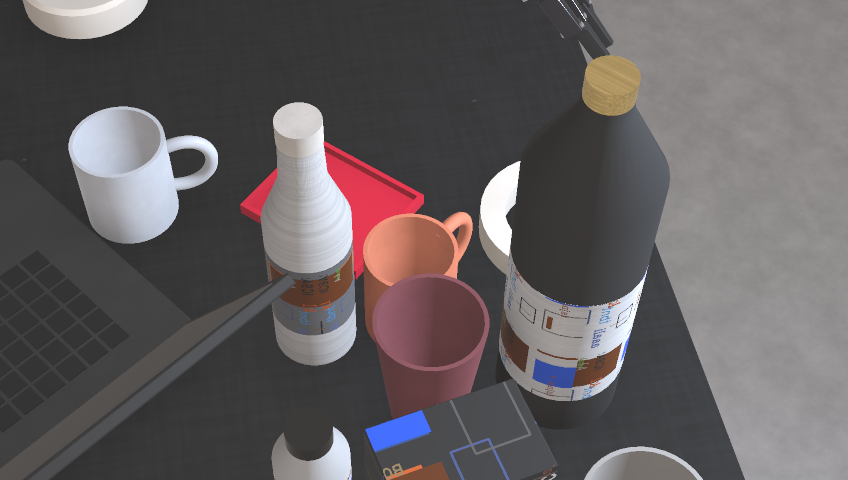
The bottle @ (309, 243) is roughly six centimetres across.
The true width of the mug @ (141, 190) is ten centimetres.
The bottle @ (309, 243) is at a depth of eighty-four centimetres.
